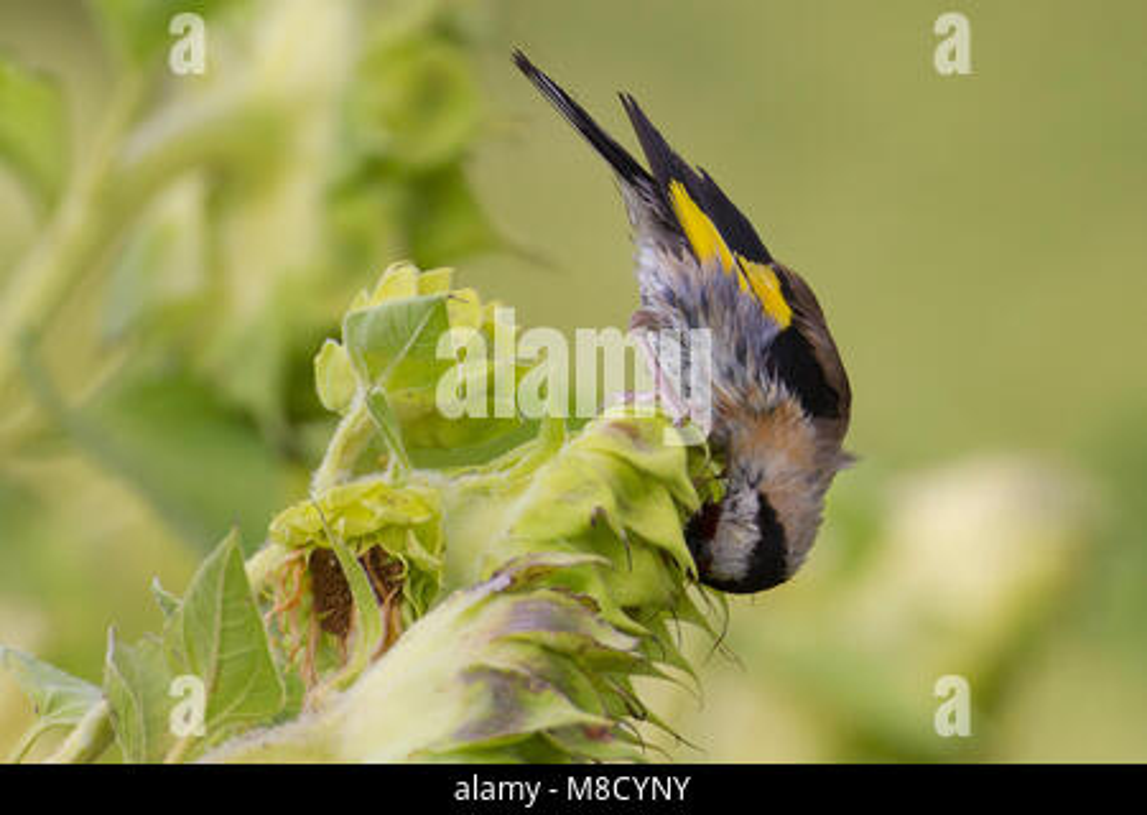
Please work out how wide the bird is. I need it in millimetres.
40 millimetres
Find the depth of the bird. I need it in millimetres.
519 millimetres
